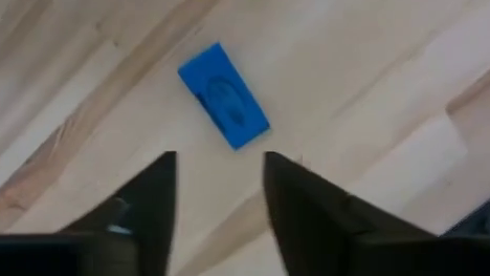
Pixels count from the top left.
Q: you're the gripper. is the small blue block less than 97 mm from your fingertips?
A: Yes
